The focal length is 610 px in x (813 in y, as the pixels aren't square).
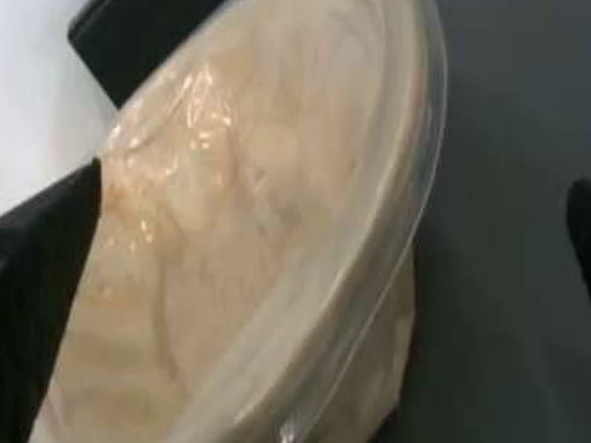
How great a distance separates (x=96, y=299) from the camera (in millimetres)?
217

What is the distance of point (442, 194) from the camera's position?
208mm

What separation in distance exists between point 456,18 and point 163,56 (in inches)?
12.06

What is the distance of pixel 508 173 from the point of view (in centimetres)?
19.3

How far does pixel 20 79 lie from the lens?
0.620m

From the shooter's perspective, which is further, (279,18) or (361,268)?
(279,18)

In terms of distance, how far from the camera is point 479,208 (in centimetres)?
19.3

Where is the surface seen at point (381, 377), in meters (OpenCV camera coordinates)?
(0.022, 0.029, 0.154)

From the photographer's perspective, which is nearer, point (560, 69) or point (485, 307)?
point (485, 307)

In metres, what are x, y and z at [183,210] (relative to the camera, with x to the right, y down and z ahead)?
(-0.046, -0.003, 0.247)

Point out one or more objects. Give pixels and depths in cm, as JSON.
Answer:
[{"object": "bowl", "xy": [249, 248], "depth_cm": 21.0}]

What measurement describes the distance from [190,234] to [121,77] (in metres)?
0.298

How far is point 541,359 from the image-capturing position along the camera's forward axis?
0.149m

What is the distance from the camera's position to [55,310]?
106 mm

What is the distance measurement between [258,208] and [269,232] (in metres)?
0.017

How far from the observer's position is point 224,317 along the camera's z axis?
195 mm

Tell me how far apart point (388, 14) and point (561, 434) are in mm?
82

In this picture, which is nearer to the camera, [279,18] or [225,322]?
[225,322]
